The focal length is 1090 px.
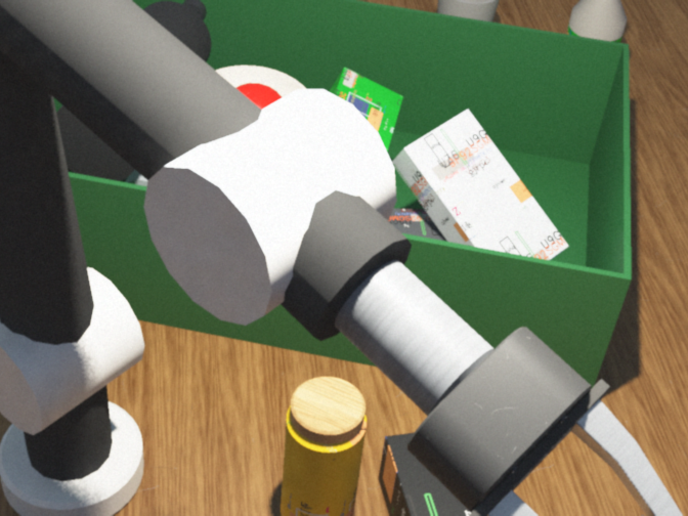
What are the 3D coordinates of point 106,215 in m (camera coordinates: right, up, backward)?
(-0.219, 0.039, -1.005)

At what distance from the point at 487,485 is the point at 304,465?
36.2 centimetres

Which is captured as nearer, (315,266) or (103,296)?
(315,266)

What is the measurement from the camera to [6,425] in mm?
981

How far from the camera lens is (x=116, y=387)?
1.024 meters

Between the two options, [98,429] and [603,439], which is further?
[98,429]

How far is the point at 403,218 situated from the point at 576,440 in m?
0.277

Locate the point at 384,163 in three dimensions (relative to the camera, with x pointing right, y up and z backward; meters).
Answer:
(0.021, 0.050, -0.579)

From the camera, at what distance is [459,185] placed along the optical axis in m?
1.063

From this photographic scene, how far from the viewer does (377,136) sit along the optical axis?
0.578m

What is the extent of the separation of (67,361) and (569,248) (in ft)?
2.054

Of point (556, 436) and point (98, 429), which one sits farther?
point (98, 429)

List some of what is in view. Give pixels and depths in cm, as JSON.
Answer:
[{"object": "box", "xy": [475, 191], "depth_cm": 106.6}, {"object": "jar", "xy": [323, 448], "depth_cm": 83.1}]

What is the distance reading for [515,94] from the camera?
1296 mm

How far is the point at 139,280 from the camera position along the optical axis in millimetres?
1053

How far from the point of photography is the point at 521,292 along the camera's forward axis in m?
0.971

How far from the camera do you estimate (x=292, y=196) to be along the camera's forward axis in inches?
21.15

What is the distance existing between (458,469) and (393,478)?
1.353 ft
